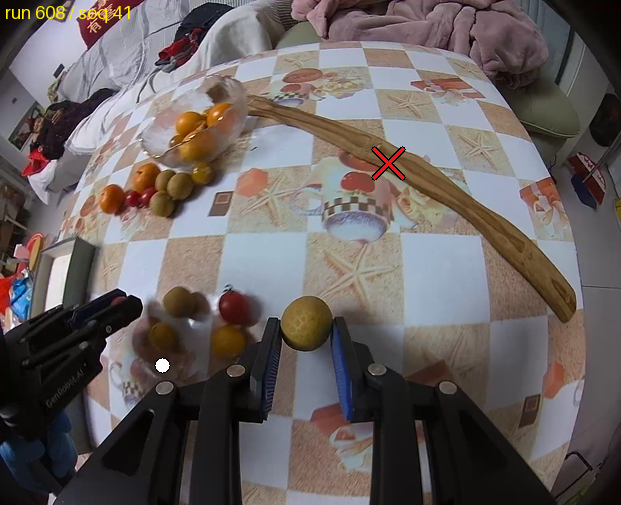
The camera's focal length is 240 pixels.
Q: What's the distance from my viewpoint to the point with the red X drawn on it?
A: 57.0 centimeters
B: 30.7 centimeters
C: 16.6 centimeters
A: C: 16.6 centimeters
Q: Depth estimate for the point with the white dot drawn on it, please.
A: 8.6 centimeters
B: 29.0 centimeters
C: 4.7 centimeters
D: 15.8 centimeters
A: D: 15.8 centimeters
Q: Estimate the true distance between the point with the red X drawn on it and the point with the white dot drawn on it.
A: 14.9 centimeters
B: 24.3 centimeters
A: B: 24.3 centimeters
